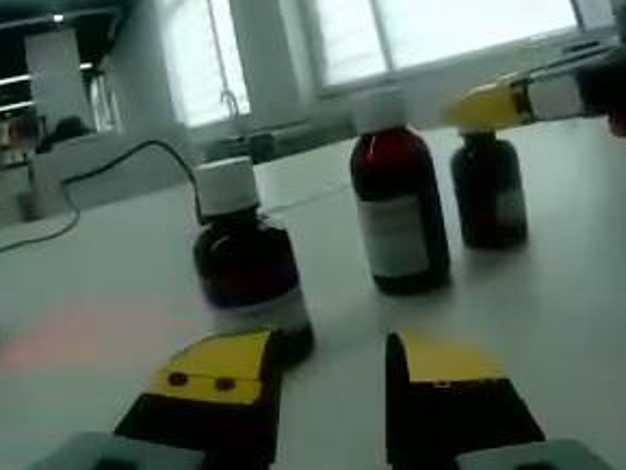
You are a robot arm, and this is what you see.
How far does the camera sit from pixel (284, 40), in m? Maybe 2.290 metres.
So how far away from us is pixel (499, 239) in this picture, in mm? I'd say 299 millimetres.
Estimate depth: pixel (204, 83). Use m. Somewhere near 3.196 metres.
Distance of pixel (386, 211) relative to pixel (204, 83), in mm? About 3253 millimetres.
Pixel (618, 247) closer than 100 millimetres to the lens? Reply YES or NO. NO
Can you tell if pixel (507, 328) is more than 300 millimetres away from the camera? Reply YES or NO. NO
